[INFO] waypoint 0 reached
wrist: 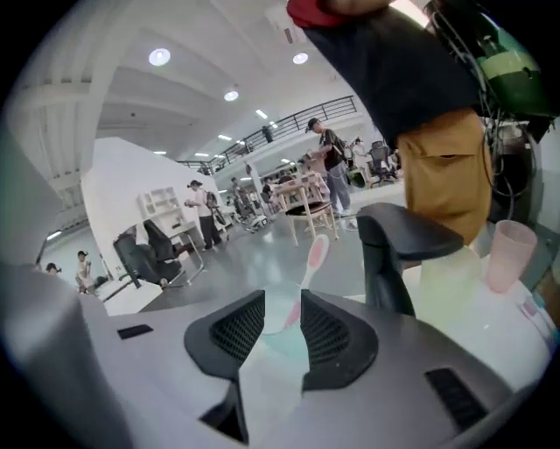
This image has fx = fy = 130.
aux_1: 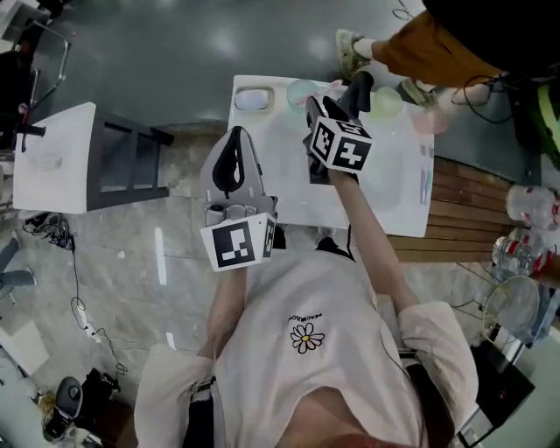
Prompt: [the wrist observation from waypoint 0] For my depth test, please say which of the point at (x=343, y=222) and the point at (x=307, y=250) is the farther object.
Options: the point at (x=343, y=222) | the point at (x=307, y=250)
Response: the point at (x=343, y=222)

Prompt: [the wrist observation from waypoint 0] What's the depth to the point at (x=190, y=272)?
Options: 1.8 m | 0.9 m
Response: 1.8 m

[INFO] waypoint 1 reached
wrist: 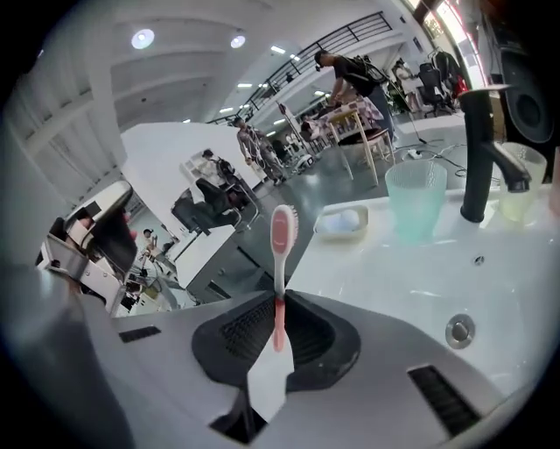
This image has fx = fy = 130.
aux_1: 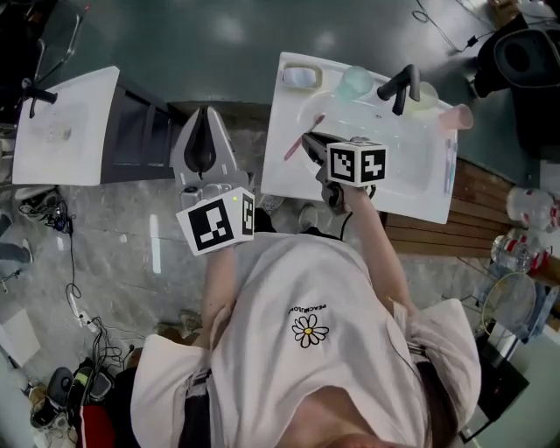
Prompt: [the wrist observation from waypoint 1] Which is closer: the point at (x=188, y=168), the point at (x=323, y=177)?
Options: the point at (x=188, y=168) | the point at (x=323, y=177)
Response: the point at (x=323, y=177)

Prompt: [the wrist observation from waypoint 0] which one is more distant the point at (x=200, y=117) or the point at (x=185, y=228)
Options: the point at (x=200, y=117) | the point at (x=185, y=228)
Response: the point at (x=200, y=117)

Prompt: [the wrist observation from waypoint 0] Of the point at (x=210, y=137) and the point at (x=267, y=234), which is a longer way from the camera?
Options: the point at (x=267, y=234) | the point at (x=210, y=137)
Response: the point at (x=210, y=137)

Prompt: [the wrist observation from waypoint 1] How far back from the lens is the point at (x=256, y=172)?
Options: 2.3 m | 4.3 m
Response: 4.3 m

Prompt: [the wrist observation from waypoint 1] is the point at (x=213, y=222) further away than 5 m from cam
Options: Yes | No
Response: No

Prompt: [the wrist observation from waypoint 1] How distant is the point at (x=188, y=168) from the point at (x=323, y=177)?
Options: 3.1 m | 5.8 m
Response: 3.1 m

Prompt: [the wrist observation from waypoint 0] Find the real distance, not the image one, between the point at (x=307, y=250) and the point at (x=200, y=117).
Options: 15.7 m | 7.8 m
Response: 7.8 m

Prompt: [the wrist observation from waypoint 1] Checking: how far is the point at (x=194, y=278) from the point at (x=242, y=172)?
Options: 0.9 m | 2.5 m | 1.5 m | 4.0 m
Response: 4.0 m

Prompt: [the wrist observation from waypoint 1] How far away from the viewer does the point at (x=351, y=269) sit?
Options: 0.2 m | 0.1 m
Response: 0.2 m

